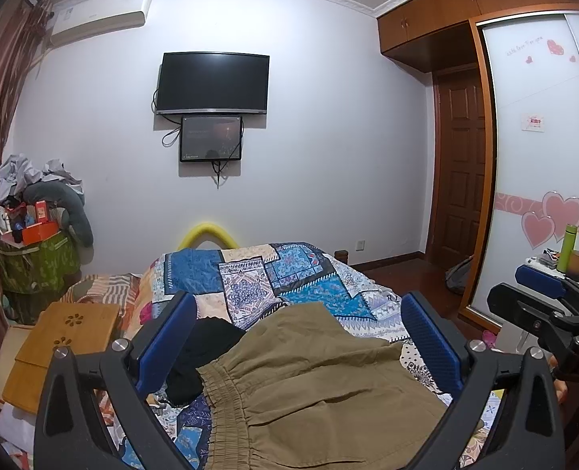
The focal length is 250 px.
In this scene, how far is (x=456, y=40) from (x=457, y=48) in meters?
0.146

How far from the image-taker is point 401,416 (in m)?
0.253

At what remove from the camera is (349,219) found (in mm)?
1996

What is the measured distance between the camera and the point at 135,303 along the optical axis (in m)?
0.743

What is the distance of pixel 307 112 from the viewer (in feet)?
5.333

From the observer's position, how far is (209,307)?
2.395 feet

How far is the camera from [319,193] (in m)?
1.835

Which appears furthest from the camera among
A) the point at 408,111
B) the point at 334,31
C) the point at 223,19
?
the point at 408,111

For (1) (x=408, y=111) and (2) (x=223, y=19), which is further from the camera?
(1) (x=408, y=111)

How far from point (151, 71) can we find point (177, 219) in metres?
1.039

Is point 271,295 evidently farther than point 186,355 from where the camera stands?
Yes

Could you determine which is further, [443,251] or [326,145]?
[443,251]

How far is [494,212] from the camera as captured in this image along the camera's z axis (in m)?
1.081

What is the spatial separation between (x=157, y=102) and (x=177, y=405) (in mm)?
1536

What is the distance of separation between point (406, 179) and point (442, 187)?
400mm

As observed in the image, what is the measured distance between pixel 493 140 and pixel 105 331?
1.950 meters

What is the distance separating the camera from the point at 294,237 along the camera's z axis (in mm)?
1854

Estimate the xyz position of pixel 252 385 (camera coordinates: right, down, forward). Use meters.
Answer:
(-0.062, 0.244, 0.343)

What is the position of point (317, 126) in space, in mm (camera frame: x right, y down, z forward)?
(201, -798, 1680)

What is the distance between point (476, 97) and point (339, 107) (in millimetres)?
1300

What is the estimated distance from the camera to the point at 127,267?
1.447 meters

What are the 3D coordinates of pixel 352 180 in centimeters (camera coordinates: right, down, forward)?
(51.1, -44.2, 190.7)

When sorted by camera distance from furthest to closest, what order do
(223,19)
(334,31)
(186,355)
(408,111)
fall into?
(408,111) → (334,31) → (223,19) → (186,355)
